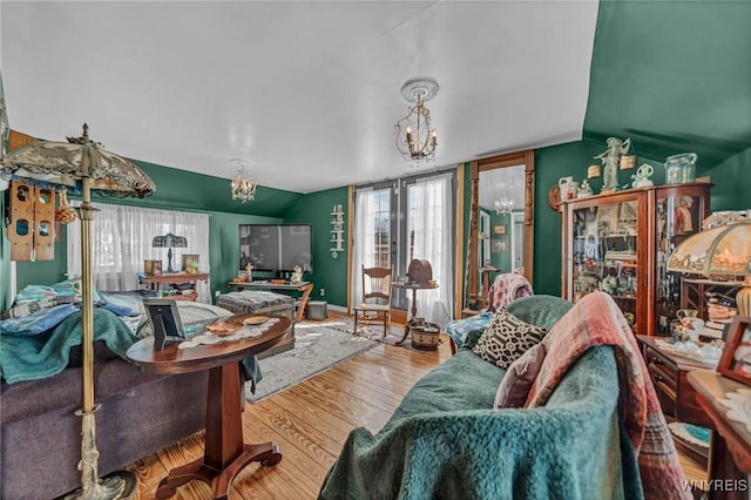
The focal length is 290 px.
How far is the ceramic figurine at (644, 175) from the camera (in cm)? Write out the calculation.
Edge pixels: (643, 163), (643, 187)
Physical size: about 19.7 cm
Apparent size = 187 - 163 = 24 px
Distance from the camera = focal length * physical size / apparent size = 290 * 19.7 / 24 = 238.0 cm
